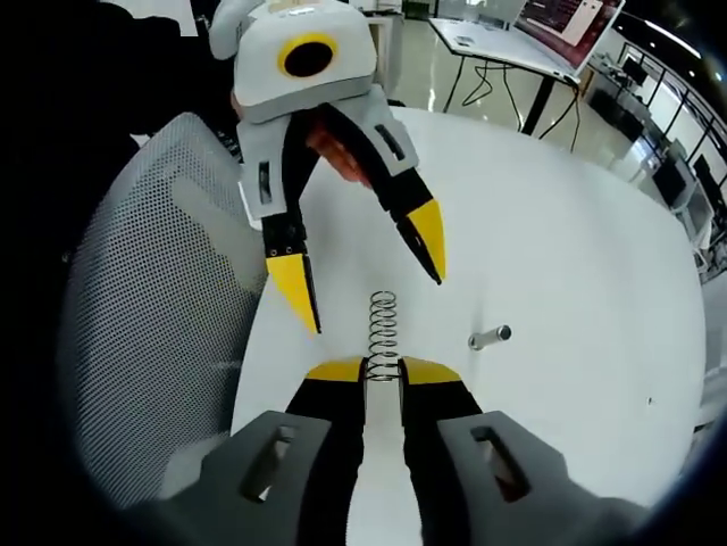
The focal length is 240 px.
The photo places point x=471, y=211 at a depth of 28.6cm.
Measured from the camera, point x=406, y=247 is 25.9cm away.
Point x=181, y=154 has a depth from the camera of 14.9cm.
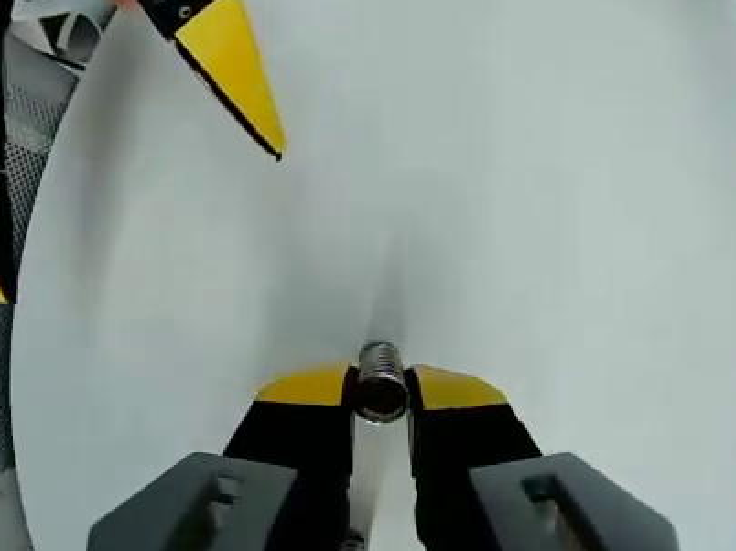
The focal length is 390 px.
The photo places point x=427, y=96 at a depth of 17.4cm.
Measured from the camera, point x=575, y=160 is 17.4cm away.
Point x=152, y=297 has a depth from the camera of 15.6cm.
